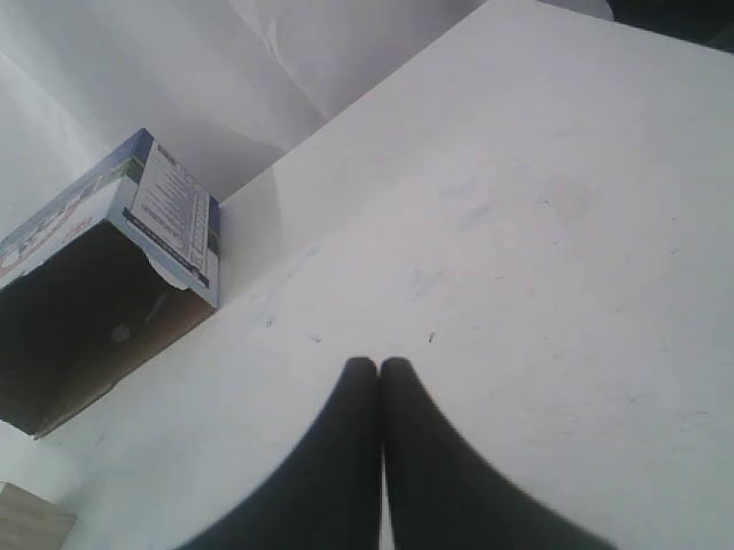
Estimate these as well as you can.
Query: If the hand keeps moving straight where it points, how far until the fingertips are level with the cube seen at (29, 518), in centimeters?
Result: 21.4
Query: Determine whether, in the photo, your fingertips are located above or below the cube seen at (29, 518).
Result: above
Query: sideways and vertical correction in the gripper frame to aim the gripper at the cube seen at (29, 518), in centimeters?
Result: left: 23.6, then down: 24.7
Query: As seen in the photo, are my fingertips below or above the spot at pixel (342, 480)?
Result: above
